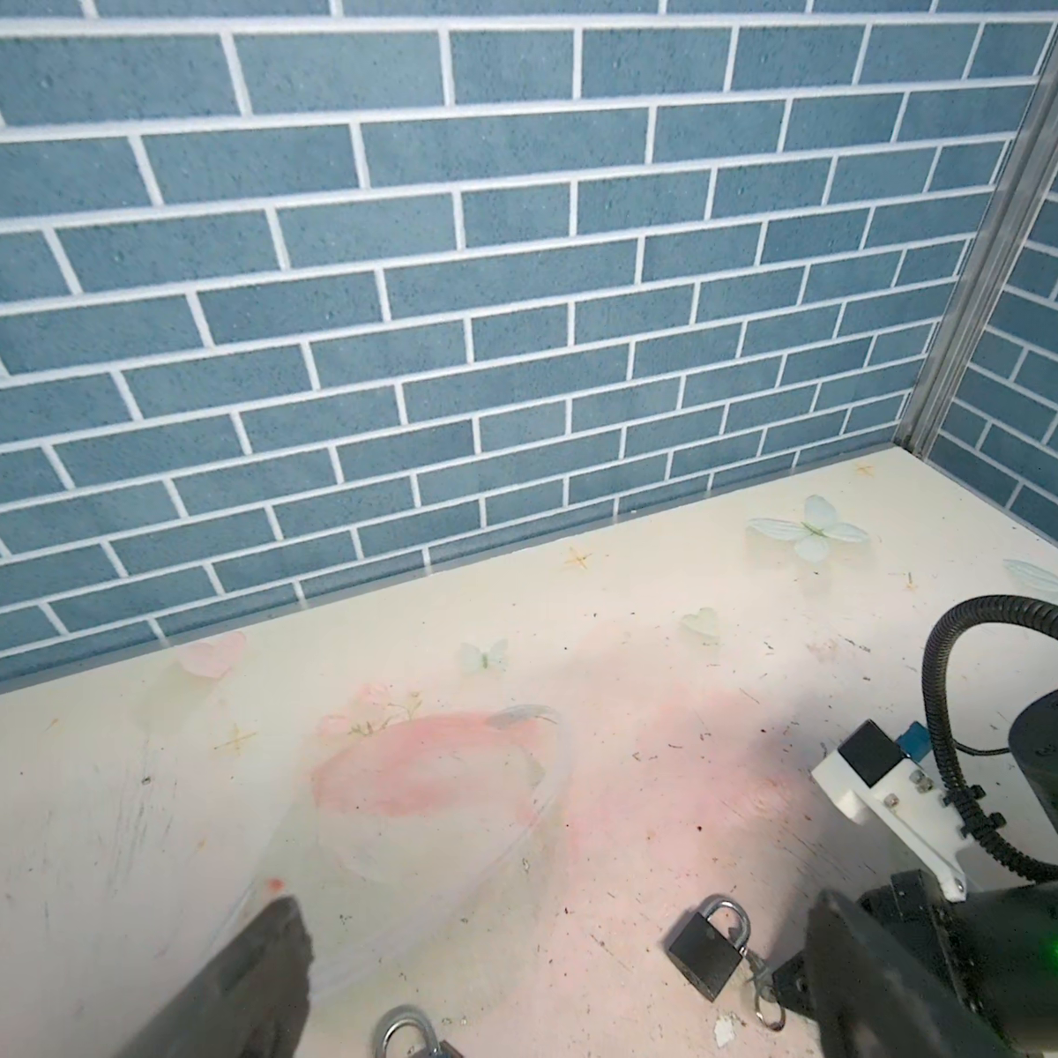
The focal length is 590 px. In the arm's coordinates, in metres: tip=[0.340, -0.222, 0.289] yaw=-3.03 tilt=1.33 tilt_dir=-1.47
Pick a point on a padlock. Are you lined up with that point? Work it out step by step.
Padlock: pixel (705, 953)
Spot straight below the gripper: below the picture
Offset right in the picture ~ 0.099 m
Offset up in the picture ~ 0.088 m
Picture right, in the arm's axes = (cos(yaw), sin(yaw)) = (cos(-3.03), sin(-3.03)) = (-0.994, -0.111)
Picture up, in the arm's axes = (-sin(yaw), cos(yaw)) = (0.111, -0.994)
Move = offset right * picture right + offset up * picture up = 0.099 * (-0.994, -0.111) + 0.088 * (0.111, -0.994) = (-0.089, -0.098) m
New position = tip + move = (0.340, -0.222) + (-0.089, -0.098) = (0.251, -0.320) m
Length of the move = sqrt((-0.089)**2 + (-0.098)**2) = 0.132 m
Lined up (within 0.02 m)? 0.132 >= 0.02, so no
